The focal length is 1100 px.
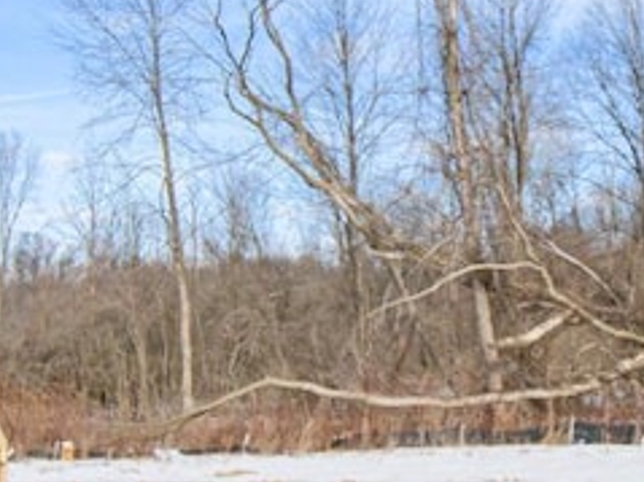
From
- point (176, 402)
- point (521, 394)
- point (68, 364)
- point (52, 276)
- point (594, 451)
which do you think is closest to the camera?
point (594, 451)

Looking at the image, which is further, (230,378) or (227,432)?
(230,378)

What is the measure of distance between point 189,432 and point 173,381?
9.56 m

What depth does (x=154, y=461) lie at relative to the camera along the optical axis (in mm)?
17345

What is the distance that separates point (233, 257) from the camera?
32.3 m

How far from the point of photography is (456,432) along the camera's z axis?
718 inches

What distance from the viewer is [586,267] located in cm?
1857

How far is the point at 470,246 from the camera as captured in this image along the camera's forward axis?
63.5ft

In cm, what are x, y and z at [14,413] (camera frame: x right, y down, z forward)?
(-546, 310, 2045)

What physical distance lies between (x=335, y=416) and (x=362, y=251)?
8394 millimetres

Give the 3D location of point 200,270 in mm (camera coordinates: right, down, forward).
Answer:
(-3395, 848, 31817)

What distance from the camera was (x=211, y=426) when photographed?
19457 mm

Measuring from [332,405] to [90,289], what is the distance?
44.1 ft

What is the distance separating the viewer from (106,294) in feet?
101

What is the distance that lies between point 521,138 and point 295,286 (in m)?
7.16

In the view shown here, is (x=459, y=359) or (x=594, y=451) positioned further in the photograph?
(x=459, y=359)

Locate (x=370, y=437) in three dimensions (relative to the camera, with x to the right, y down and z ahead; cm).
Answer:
(84, 333, 1861)

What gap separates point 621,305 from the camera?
1876 cm

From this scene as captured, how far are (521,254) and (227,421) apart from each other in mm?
5962

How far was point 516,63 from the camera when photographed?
83.9ft

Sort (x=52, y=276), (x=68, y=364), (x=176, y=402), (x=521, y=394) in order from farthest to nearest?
(x=52, y=276) → (x=68, y=364) → (x=176, y=402) → (x=521, y=394)

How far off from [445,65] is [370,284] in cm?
846

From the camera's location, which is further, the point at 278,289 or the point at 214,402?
the point at 278,289
